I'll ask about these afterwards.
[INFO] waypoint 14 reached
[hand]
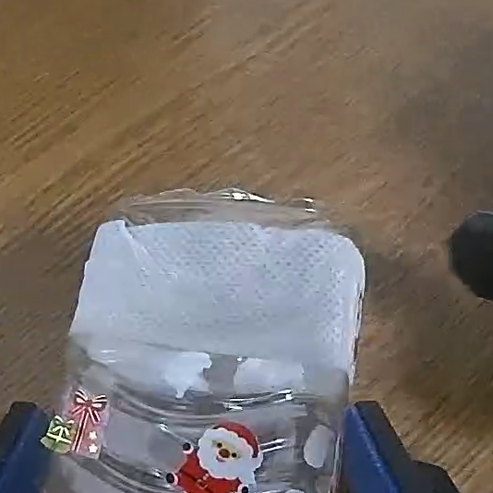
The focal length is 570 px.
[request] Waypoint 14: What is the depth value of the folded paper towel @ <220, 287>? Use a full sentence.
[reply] The distance from the camera to the folded paper towel @ <220, 287> is 119 millimetres.
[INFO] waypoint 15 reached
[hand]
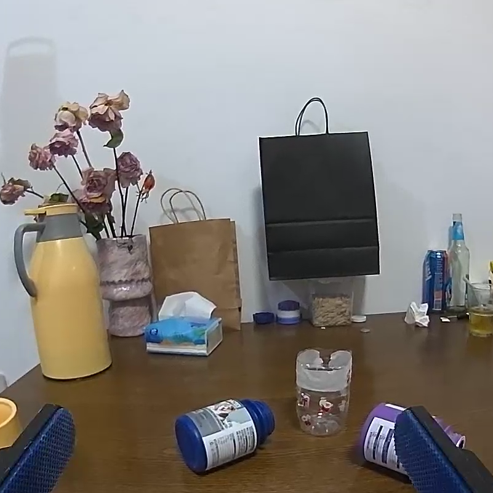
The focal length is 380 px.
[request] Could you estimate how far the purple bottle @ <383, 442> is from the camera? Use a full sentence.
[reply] The z-distance from the camera to the purple bottle @ <383, 442> is 317 millimetres.
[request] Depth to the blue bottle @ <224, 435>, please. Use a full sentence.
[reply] The range from the camera to the blue bottle @ <224, 435> is 345 millimetres.
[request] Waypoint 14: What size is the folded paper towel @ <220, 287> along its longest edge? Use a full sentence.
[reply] The overall length of the folded paper towel @ <220, 287> works out to 61 millimetres.
